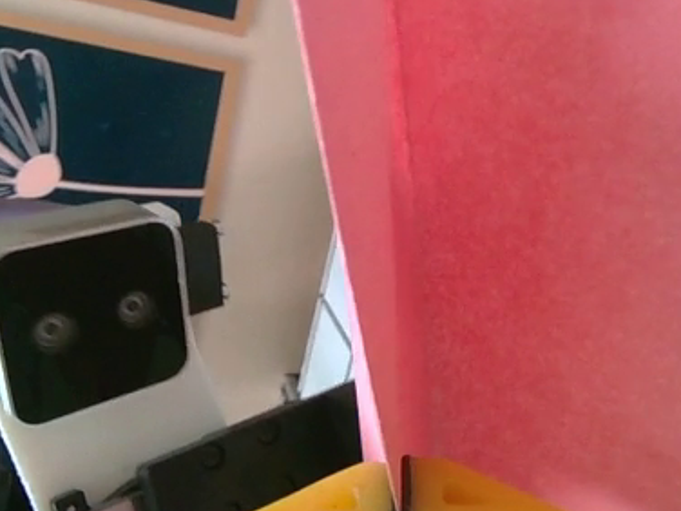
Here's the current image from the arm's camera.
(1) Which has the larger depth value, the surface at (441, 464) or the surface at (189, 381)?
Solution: the surface at (189, 381)
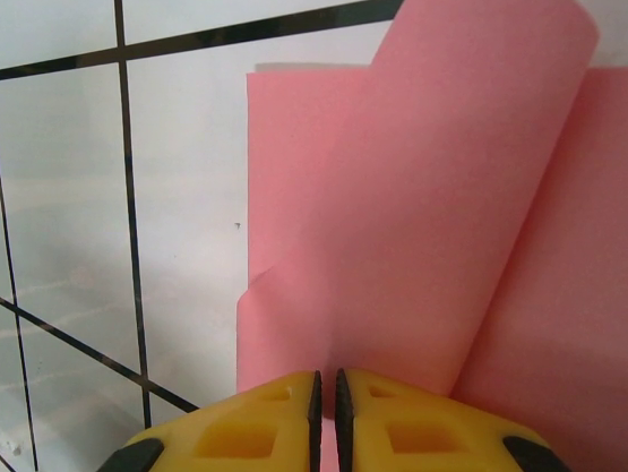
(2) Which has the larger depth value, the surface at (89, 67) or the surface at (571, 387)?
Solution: the surface at (89, 67)
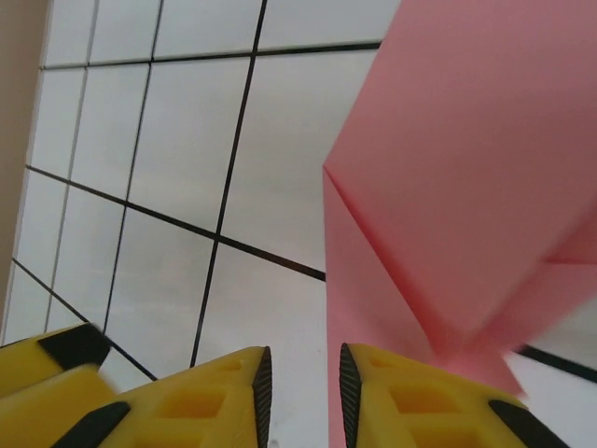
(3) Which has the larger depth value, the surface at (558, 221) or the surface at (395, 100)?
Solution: the surface at (395, 100)
